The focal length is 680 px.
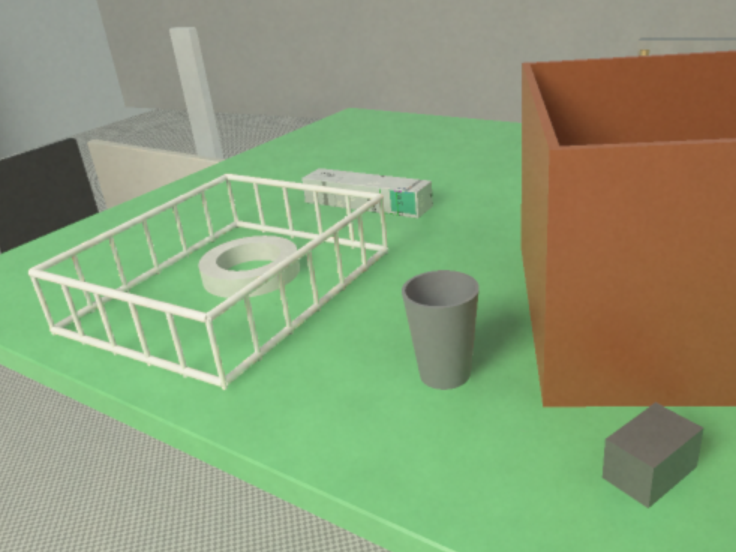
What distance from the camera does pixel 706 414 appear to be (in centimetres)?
52.5

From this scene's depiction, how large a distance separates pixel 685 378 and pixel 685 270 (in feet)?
0.320

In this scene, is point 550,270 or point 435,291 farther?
point 435,291

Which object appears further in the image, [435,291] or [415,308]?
[435,291]

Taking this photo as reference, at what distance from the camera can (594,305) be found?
504 millimetres

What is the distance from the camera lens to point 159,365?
66.1cm

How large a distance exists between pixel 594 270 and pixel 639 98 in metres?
0.310

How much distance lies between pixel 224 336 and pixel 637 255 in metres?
0.418

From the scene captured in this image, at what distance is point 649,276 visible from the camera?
487 mm

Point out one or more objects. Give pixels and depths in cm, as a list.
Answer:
- cup (442, 326): 55.0 cm
- block (651, 453): 44.5 cm
- box (394, 191): 92.9 cm

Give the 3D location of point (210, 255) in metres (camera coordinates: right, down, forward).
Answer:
(-0.189, -0.024, 0.830)

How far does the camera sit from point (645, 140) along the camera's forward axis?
727mm

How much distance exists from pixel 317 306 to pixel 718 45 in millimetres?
1660

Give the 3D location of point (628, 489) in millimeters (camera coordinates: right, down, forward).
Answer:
(181, 148, 460)

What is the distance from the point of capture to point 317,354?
0.660 meters

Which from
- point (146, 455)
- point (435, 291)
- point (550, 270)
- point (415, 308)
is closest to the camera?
point (550, 270)

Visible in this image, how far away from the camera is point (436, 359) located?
57.2 centimetres

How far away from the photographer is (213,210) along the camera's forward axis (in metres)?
1.031
